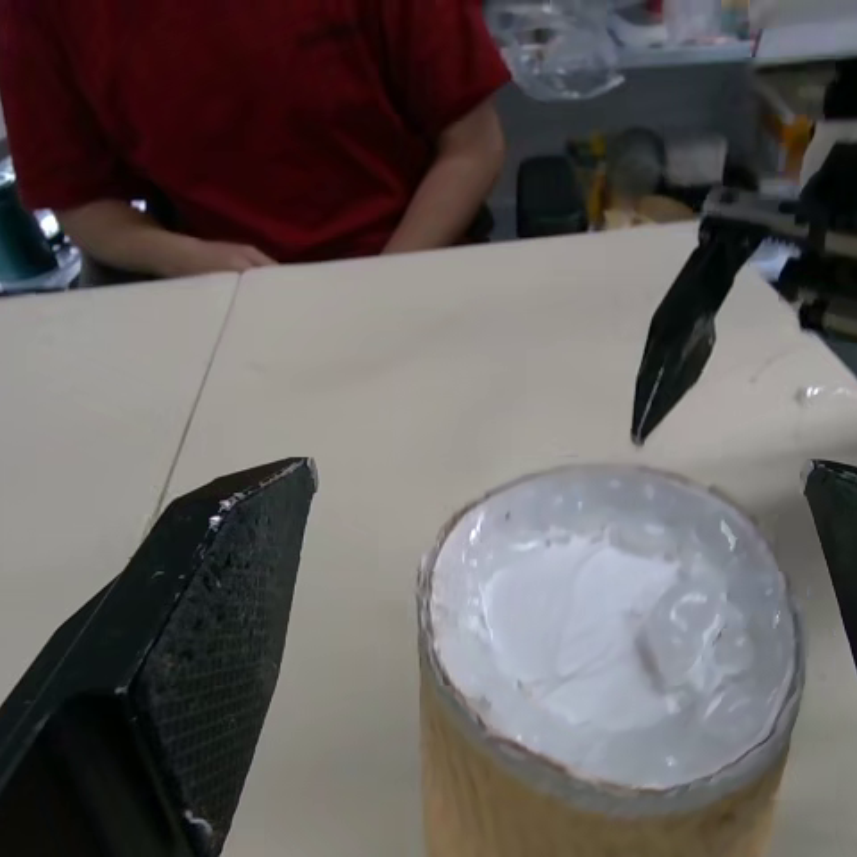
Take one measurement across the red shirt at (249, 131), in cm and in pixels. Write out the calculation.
True span ≈ 50.5 cm
Edge pixels: (9, 131), (441, 131)
Span in pixels = 441 - 9 = 432 px
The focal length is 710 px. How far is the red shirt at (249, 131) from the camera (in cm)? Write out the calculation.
Depth = focal length × true span / span in pixels = 710 × 50.5 / 432 = 83.0 cm
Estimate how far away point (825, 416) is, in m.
0.384
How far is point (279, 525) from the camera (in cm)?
8.8
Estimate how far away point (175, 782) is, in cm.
6.1
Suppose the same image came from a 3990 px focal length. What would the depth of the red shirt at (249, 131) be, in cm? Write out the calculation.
Depth = focal length × true span / span in pixels = 3990 × 50.5 / 432 = 466.4 cm
